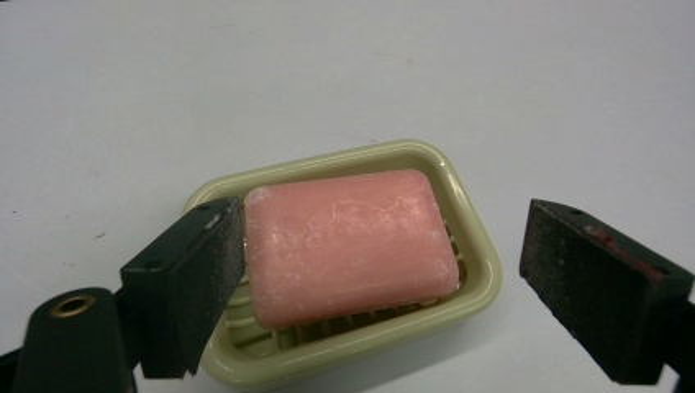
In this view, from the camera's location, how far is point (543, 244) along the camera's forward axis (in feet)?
0.285

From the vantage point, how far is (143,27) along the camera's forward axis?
0.767 feet

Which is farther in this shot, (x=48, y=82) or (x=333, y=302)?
(x=48, y=82)

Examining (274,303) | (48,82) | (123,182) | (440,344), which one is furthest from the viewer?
(48,82)

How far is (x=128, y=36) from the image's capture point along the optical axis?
0.229 meters

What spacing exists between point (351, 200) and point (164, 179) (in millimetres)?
109

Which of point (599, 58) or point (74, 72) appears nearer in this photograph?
point (74, 72)

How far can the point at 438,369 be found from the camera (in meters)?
0.154

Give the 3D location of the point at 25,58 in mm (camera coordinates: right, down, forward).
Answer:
(-195, -84, 214)

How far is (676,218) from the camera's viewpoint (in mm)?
201

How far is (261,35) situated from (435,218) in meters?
0.182

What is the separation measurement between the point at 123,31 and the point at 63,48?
36 millimetres

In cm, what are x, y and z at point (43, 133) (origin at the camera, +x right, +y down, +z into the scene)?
(-16.5, -3.4, 19.1)

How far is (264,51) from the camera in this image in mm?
234

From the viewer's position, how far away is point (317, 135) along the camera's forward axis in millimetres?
206

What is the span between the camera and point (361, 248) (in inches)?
5.08

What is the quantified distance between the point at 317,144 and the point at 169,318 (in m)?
0.149

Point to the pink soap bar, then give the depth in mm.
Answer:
(353,244), 129 mm
